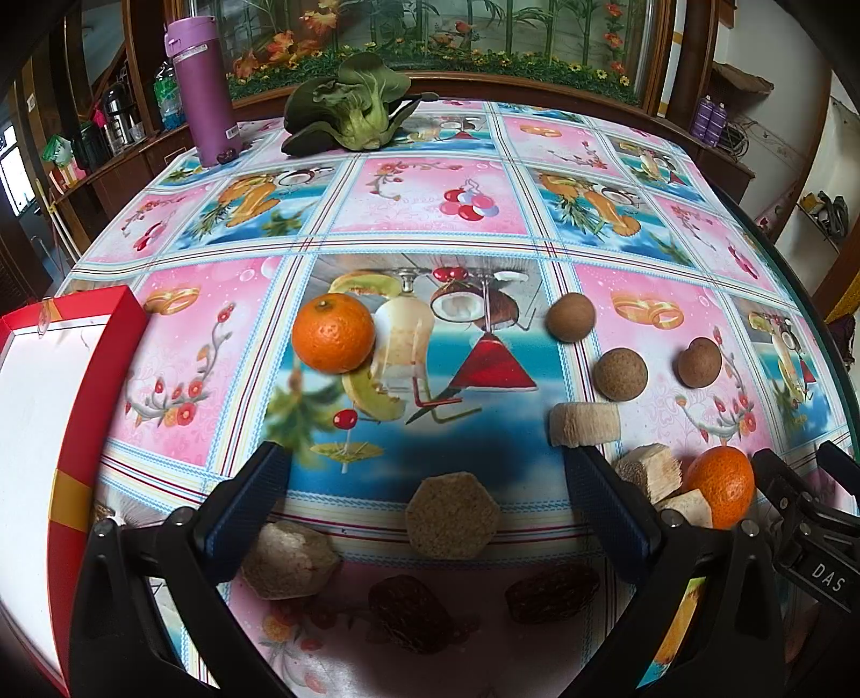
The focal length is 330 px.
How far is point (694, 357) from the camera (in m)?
0.115
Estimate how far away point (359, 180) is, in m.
0.228
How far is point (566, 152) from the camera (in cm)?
28.9
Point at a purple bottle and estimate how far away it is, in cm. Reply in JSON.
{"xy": [216, 126], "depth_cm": 26.4}
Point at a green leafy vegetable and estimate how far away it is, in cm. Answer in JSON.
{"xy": [350, 110], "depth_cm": 22.5}
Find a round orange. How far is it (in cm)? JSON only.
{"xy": [332, 328], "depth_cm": 11.2}
